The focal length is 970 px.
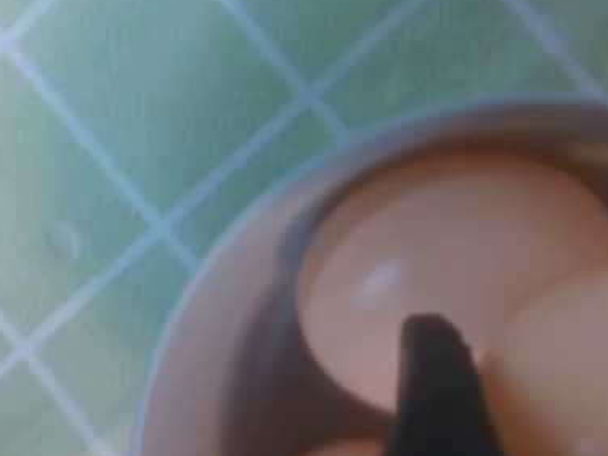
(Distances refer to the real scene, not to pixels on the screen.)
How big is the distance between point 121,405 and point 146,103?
0.064 meters

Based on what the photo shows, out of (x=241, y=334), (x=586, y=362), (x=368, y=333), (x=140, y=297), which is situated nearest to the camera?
(x=586, y=362)

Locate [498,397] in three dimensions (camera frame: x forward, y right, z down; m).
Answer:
(0.109, 0.022, 0.019)

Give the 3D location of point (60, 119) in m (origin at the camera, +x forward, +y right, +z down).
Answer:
(0.198, -0.050, -0.022)

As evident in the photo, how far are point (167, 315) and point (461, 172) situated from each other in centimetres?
7.6

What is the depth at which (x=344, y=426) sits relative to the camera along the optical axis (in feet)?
0.617

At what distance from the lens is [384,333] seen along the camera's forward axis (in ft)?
0.502

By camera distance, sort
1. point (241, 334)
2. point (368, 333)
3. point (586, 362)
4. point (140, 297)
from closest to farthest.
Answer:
point (586, 362)
point (368, 333)
point (241, 334)
point (140, 297)

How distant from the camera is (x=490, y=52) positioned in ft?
0.602

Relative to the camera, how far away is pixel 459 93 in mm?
186

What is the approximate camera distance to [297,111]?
19.1 centimetres

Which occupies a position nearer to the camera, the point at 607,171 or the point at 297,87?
the point at 607,171

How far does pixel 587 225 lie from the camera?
15.3 cm

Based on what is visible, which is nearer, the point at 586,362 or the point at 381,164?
the point at 586,362

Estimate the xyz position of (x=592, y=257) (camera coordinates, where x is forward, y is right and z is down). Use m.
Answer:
(0.150, 0.044, 0.005)

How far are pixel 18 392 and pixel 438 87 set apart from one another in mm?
109

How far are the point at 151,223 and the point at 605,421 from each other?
0.379 feet

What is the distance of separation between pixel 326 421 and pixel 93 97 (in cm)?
8.0

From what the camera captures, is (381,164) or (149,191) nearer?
(381,164)

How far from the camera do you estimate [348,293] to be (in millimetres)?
155

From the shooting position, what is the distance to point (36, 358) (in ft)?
0.676

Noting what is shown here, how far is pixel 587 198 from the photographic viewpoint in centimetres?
15.6
